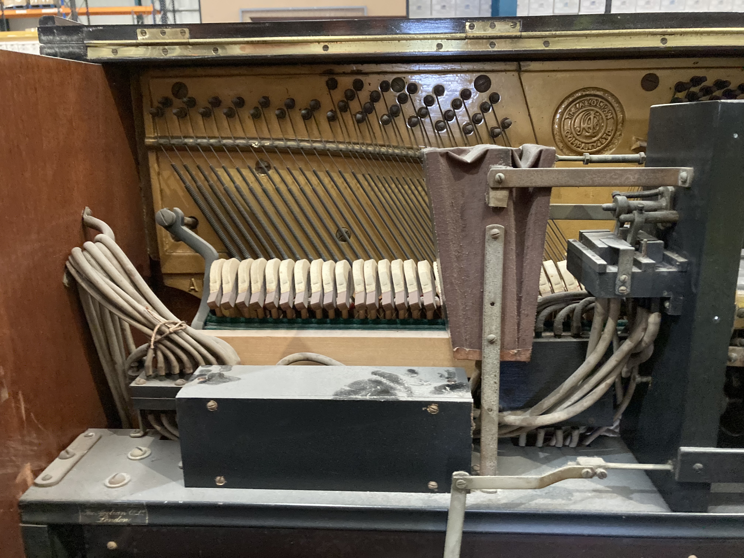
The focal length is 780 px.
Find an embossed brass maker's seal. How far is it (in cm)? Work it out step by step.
Location: (588, 122)
Endpoints: (553, 138), (622, 106)
Size in the image = sqrt((622 - 553)^2 + (138 - 106)^2) = 76 px
Actual size ≈ 8.6 cm
Depth = focal length * actual size / size in the image = 780 * 8.6 / 76 = 88.3 cm
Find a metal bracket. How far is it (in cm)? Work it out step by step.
Location: (492, 345)
Endpoints: (487, 472), (494, 225)
Size in the image = sqrt((494 - 487)^2 + (472 - 225)^2) = 247 px
Actual size ≈ 20.2 cm
Depth = focal length * actual size / size in the image = 780 * 20.2 / 247 = 63.8 cm
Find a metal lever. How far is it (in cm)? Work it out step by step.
Location: (195, 245)
Endpoints: (174, 207), (202, 328)
Size in the image = sqrt((202 - 174)^2 + (328 - 207)^2) = 124 px
Actual size ≈ 12.6 cm
Depth = focal length * actual size / size in the image = 780 * 12.6 / 124 = 79.3 cm
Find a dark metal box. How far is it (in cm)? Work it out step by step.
Location: (326, 426)
Endpoints: (178, 426), (469, 428)
Size in the image = sqrt((469 - 178)^2 + (428 - 426)^2) = 291 px
Actual size ≈ 24.2 cm
Depth = focal length * actual size / size in the image = 780 * 24.2 / 291 = 64.9 cm
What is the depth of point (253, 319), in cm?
78.7
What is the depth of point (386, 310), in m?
0.77
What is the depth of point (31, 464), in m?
0.67
